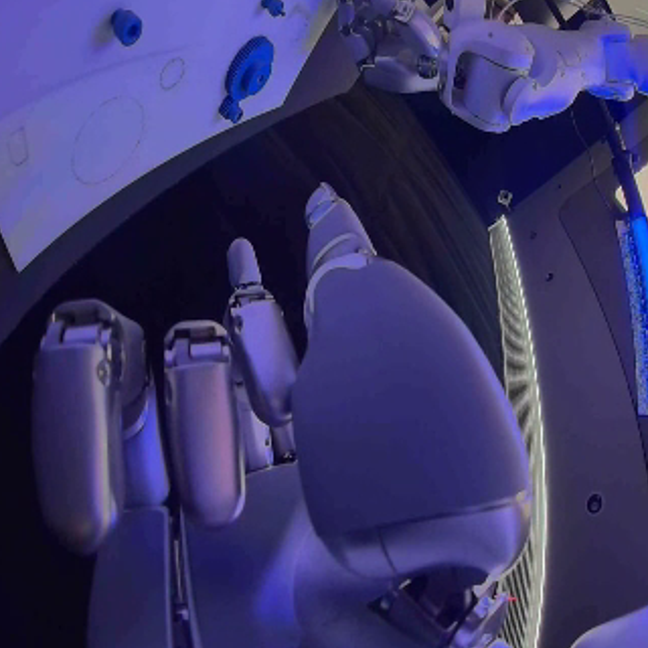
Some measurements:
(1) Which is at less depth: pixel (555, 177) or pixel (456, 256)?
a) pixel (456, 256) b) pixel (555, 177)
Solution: a
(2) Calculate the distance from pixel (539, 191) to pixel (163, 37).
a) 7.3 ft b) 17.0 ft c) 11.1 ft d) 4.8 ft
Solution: c
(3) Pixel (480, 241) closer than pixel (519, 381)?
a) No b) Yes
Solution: a
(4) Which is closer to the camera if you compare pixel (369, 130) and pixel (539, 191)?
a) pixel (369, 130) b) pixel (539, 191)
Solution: a
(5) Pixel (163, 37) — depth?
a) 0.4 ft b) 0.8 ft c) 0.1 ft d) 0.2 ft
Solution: a
